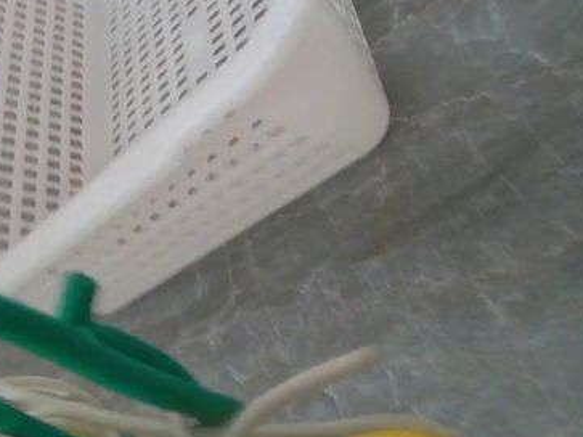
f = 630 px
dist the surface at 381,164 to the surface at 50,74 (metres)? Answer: 0.263
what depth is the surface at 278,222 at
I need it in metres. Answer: 0.285
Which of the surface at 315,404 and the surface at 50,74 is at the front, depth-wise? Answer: surface at 315,404
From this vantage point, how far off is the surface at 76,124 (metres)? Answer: 0.400
